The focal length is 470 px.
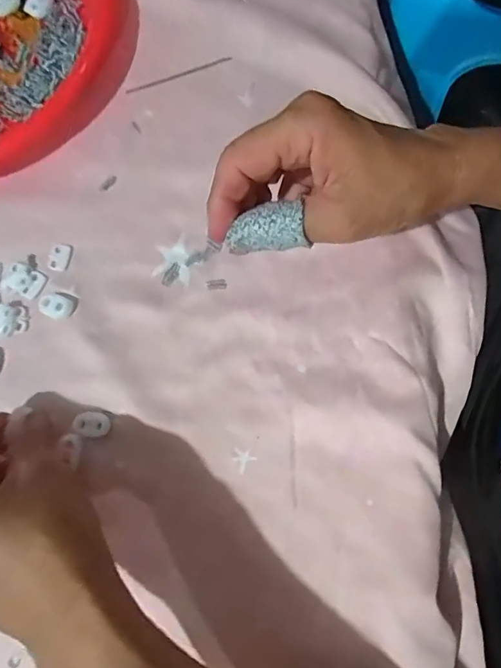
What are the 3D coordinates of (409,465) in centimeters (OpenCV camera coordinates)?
(9.7, 8.0, 27.2)

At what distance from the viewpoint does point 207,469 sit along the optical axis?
0.295m

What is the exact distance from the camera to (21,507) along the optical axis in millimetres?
227

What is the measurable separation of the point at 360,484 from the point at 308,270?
140 millimetres

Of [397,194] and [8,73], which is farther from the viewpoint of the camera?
[8,73]

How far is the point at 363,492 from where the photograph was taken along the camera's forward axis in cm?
27.4

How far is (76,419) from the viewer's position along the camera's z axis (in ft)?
1.023

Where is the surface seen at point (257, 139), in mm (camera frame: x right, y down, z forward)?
(6, -92, 226)

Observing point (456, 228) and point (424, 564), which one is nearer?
point (424, 564)

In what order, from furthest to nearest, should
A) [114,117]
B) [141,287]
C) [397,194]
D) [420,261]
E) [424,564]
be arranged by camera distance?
[114,117] → [141,287] → [420,261] → [424,564] → [397,194]

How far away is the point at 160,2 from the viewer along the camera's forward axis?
1.217 feet

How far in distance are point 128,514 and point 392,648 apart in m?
0.170

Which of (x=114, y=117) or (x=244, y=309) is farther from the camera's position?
(x=114, y=117)

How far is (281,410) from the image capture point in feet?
0.959

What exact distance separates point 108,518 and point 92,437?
4.9 centimetres

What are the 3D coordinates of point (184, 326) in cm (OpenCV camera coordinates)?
(-4.0, -0.5, 31.8)

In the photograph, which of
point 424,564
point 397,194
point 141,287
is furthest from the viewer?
point 141,287

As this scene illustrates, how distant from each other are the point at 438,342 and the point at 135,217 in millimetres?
225

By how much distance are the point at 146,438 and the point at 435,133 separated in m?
0.247

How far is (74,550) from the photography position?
0.736 ft

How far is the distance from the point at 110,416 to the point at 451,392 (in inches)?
8.71

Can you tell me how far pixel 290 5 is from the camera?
35.8 cm

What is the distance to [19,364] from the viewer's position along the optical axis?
0.331m
